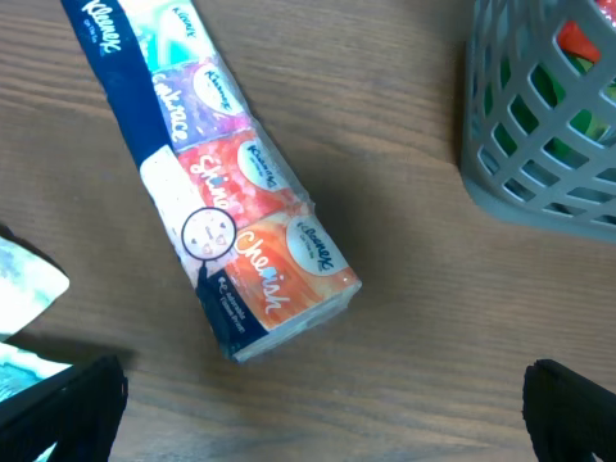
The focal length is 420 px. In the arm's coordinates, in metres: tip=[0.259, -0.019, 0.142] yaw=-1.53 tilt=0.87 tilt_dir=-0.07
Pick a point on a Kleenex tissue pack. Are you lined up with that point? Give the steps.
Kleenex tissue pack: pixel (220, 211)
Going straight down, the gripper lands at: (285, 395)
Offset right in the image ≈ -0.040 m
Offset up in the image ≈ 0.085 m
Image right, in the arm's axes = (cos(yaw), sin(yaw)) = (cos(-1.53), sin(-1.53)) = (0.041, -0.999)
Image up, in the arm's axes = (-sin(yaw), cos(yaw)) = (0.999, 0.041)
Move = offset right × image right + offset up × image up = -0.040 × (0.041, -0.999) + 0.085 × (0.999, 0.041) = (0.083, 0.043) m
Target = tip + move = (0.259, -0.019) + (0.083, 0.043) = (0.342, 0.024) m
Length of the move = √(0.083² + 0.043²) = 0.093 m
Lined up (within 0.02 m)? 0.093 ≥ 0.02, so no
